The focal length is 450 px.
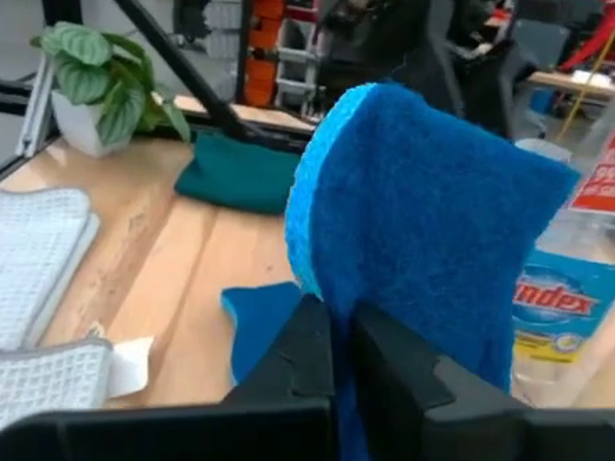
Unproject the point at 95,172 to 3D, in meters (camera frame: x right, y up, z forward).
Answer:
(-0.245, 0.066, 0.516)

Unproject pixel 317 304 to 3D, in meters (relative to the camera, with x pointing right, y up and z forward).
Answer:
(0.002, -0.016, 0.098)

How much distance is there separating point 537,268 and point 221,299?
231 mm

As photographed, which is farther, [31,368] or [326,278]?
[31,368]

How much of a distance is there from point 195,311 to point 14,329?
122mm

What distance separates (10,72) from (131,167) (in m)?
2.991

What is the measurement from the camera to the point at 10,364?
26.0 cm

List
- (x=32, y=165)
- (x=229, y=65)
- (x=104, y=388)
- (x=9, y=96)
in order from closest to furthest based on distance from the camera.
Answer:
(x=104, y=388) → (x=32, y=165) → (x=9, y=96) → (x=229, y=65)

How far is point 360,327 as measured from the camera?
0.089 m

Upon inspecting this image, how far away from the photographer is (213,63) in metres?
2.694

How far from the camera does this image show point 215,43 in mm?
2609

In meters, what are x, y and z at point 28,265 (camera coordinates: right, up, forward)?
(-0.215, -0.027, 0.341)

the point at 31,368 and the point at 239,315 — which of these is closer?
the point at 31,368

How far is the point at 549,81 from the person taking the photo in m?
1.975

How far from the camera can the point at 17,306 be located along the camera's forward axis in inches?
12.06

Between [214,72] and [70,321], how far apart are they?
103.59 inches

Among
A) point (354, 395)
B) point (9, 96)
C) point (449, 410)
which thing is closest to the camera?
point (449, 410)

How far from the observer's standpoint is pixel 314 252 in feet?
0.325

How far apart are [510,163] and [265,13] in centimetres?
254.1

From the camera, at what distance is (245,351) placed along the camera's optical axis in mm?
312

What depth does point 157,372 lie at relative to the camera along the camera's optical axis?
30.1cm

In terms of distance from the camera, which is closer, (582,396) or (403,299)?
(403,299)

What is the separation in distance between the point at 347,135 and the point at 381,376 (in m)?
0.053
